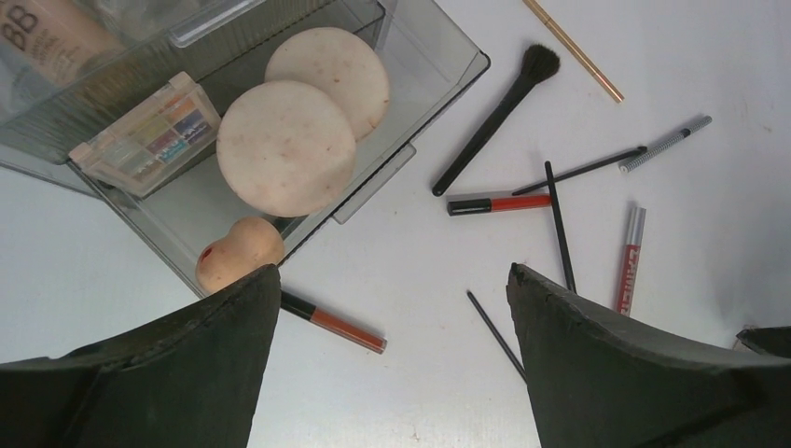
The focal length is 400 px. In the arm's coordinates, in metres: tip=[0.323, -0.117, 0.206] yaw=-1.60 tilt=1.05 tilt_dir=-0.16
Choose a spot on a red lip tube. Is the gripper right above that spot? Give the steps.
Red lip tube: at (512, 203)
Spot straight below the gripper: (344, 281)
Offset right in the image ≈ 0.151 m
Offset up in the image ≈ 0.071 m
Image right, in the arm's axes = (cos(yaw), sin(yaw)) = (cos(-1.60), sin(-1.60)) = (-0.029, -1.000)
Image up, in the arm's axes = (-sin(yaw), cos(yaw)) = (1.000, -0.029)
Move = offset right * image right + offset up * image up = 0.151 * (-0.029, -1.000) + 0.071 * (1.000, -0.029) = (0.067, -0.153) m
Goal = tip + move = (0.323, -0.117) + (0.067, -0.153) = (0.390, -0.270) m
Length of the move = sqrt(0.067^2 + (-0.153)^2) = 0.167 m
Lined up (within 0.02 m)? 0.167 >= 0.02, so no
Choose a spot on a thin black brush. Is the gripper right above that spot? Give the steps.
Thin black brush: at (539, 61)
Spot straight below the gripper: (344, 281)
Offset right in the image ≈ 0.184 m
Offset up in the image ≈ 0.212 m
Image right, in the arm's axes = (cos(yaw), sin(yaw)) = (cos(-1.60), sin(-1.60)) = (-0.029, -1.000)
Image up, in the arm's axes = (-sin(yaw), cos(yaw)) = (1.000, -0.029)
Move = offset right * image right + offset up * image up = 0.184 * (-0.029, -1.000) + 0.212 * (1.000, -0.029) = (0.207, -0.190) m
Goal = tip + move = (0.323, -0.117) + (0.207, -0.190) = (0.530, -0.307) m
Length of the move = sqrt(0.207^2 + (-0.190)^2) = 0.281 m
Lined up (within 0.02 m)? 0.281 >= 0.02, so no
